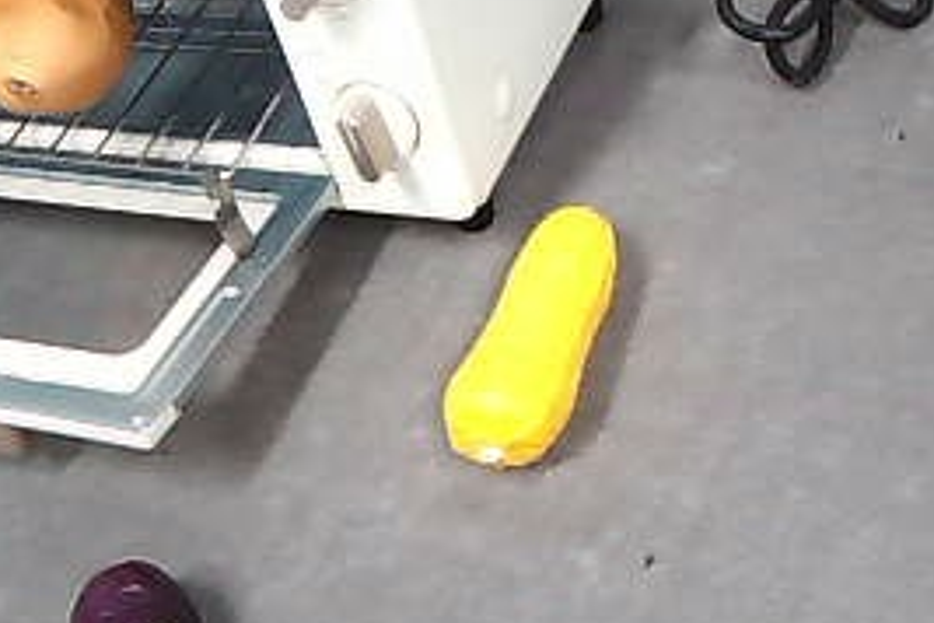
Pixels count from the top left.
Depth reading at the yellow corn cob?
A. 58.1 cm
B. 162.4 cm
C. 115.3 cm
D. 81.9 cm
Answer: A
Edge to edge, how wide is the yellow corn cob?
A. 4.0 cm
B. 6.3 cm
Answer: A
